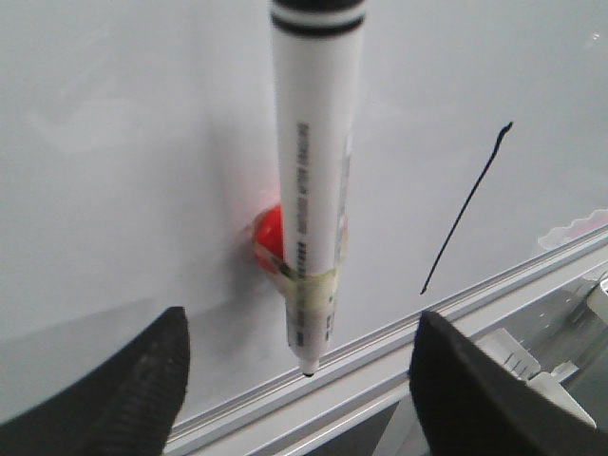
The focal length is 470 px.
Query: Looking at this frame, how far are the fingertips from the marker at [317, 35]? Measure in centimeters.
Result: 7.4
